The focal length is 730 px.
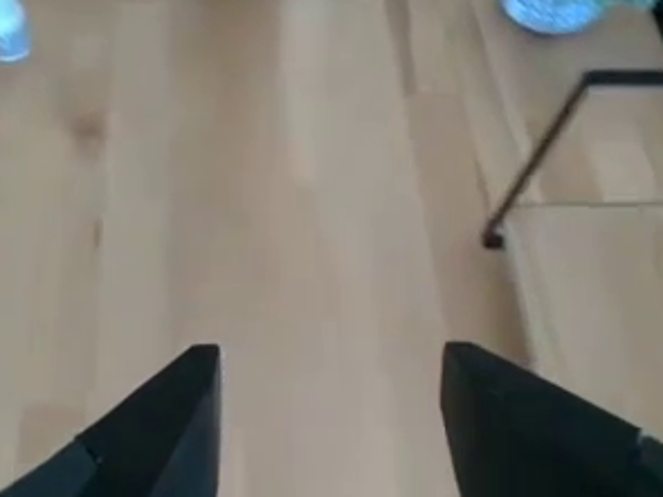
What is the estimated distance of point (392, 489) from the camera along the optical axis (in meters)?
0.454

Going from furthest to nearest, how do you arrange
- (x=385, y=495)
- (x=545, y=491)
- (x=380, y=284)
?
(x=380, y=284), (x=385, y=495), (x=545, y=491)

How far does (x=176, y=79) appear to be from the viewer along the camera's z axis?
580mm

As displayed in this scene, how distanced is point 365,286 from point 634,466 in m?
0.447

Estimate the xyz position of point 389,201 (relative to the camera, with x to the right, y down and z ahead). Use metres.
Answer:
(0.042, -0.035, 0.552)

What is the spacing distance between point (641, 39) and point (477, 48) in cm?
15.0

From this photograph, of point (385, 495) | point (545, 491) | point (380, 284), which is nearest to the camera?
point (545, 491)

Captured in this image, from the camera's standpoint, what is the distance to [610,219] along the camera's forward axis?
0.514 m

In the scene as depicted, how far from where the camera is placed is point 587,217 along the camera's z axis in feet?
1.683

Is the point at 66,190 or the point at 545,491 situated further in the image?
the point at 66,190

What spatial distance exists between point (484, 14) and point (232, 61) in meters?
0.230

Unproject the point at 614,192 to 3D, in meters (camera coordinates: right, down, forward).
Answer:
(0.216, -0.043, 0.579)

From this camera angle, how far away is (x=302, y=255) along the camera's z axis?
1.711ft

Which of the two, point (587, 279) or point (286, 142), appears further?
point (286, 142)

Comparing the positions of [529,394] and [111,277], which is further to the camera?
[111,277]

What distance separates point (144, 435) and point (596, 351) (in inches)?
17.27

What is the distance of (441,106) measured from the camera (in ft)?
1.970

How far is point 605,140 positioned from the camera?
0.602m

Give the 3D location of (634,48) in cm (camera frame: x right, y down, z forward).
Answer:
(26.2, -17.4, 65.5)

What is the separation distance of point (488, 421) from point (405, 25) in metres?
0.589

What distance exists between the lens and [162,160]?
21.40 inches

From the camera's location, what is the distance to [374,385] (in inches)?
19.06

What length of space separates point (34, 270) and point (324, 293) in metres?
0.203
